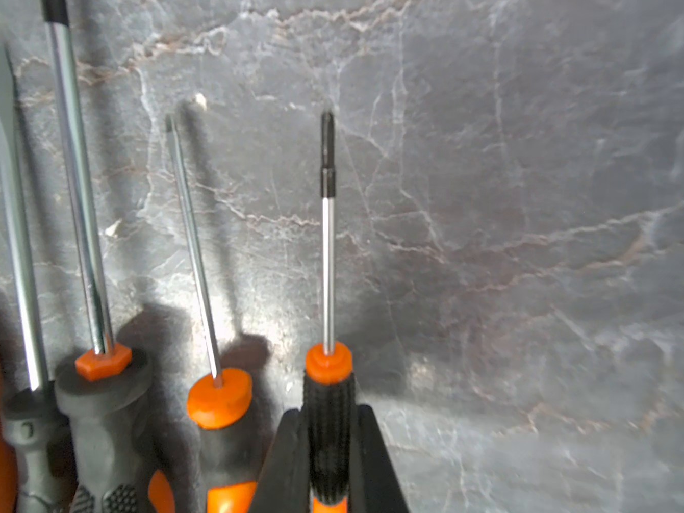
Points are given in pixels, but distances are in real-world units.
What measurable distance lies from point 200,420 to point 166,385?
27 mm

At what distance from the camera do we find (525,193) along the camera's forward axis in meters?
0.090

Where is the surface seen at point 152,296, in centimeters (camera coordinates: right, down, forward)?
(-6.2, 1.2, 10.9)

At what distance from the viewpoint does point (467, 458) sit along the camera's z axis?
114 millimetres

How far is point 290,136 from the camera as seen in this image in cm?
9.2

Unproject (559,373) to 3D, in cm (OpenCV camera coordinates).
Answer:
(6.2, 3.1, 10.3)

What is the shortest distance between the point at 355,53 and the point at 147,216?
7.5 centimetres

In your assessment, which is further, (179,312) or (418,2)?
(179,312)

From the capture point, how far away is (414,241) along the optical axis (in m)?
0.096

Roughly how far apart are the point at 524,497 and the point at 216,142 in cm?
14.0

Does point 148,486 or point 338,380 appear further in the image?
point 148,486

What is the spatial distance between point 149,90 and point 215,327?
68 mm

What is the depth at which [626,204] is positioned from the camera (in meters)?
0.089

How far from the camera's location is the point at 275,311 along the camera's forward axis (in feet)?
0.347

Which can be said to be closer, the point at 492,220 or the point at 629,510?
the point at 492,220

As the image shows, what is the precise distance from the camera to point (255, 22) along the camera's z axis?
0.085 m

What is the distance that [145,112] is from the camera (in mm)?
94
